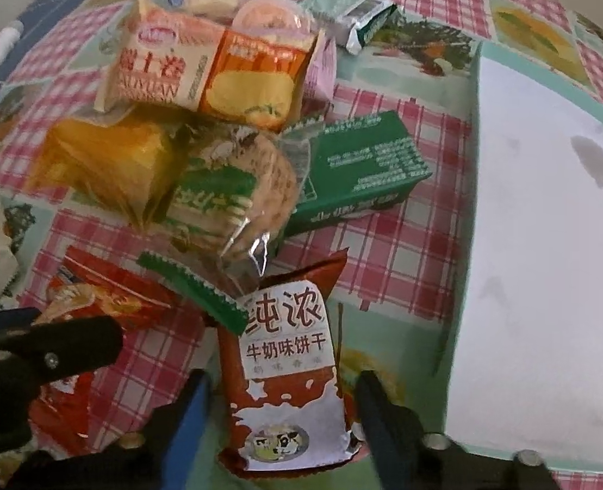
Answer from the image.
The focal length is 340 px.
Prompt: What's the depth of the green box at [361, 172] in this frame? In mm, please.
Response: Approx. 134 millimetres

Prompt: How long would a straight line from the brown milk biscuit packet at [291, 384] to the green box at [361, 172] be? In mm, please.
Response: Approx. 86 millimetres

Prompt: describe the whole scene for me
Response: Several wrapped snacks and a green carton are piled on a tablecloth with pink checks and printed pictures. A white tray with a pale green rim sits on the right. Dark gripper fingers come in from the bottom, on either side of a reddish-brown and white biscuit packet.

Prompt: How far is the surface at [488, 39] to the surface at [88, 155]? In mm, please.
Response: Approx. 305 millimetres

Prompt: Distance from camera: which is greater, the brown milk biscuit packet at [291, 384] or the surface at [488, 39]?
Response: The surface at [488, 39]

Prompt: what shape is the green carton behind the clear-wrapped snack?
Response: It's a rectangular box.

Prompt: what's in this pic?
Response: A gripper is over a packet of milk-flavored biscuits, with other packaged snacks and a white tray nearby on a patterned tablecloth.

